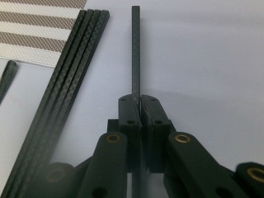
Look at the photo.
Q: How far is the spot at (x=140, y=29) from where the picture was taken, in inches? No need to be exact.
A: 6 in
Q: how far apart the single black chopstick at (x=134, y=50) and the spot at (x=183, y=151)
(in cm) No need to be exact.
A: 8 cm
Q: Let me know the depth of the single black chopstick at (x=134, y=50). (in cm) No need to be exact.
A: 13 cm
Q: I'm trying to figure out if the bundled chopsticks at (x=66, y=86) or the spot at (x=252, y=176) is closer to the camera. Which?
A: the spot at (x=252, y=176)
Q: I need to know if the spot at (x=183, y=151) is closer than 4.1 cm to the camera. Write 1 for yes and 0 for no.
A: 0
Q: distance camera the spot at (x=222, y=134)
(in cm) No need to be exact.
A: 11 cm
